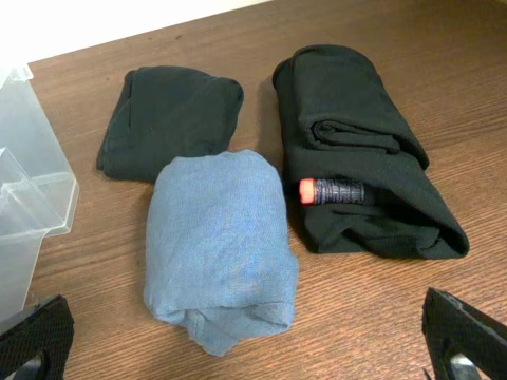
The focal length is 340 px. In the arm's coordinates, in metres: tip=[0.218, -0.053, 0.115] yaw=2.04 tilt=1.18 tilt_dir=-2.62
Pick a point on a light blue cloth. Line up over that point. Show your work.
Light blue cloth: pixel (221, 278)
Going straight down, the gripper lands: below the picture
Gap right in the picture ≈ -0.015 m
Gap up in the picture ≈ 0.050 m
Picture right, in the arm's axes = (cos(yaw), sin(yaw)) = (cos(2.04), sin(2.04)) = (-0.452, 0.892)
Picture up, in the arm's axes = (-sin(yaw), cos(yaw)) = (-0.892, -0.452)
Move = gap right × picture right + gap up × picture up = -0.015 × (-0.452, 0.892) + 0.050 × (-0.892, -0.452) = (-0.038, -0.036) m
Target = tip + move = (0.218, -0.053) + (-0.038, -0.036) = (0.180, -0.089) m
Length of the move = √((-0.038)² + (-0.036)²) = 0.052 m
Lined up already (within 0.02 m)? 0.052 ≥ 0.02, so no
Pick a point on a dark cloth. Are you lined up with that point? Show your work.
Dark cloth: pixel (348, 137)
Going straight down, the gripper lands: below the picture
Gap right in the picture ≈ 0.077 m
Gap up in the picture ≈ 0.166 m
Picture right, in the arm's axes = (cos(yaw), sin(yaw)) = (cos(2.04), sin(2.04)) = (-0.452, 0.892)
Picture up, in the arm's axes = (-sin(yaw), cos(yaw)) = (-0.892, -0.452)
Move = gap right × picture right + gap up × picture up = 0.077 × (-0.452, 0.892) + 0.166 × (-0.892, -0.452) = (-0.183, -0.006) m
Target = tip + move = (0.218, -0.053) + (-0.183, -0.006) = (0.035, -0.059) m
Length of the move = √((-0.183)² + (-0.006)²) = 0.183 m
Lined up (within 0.02 m)? 0.183 ≥ 0.02, so no
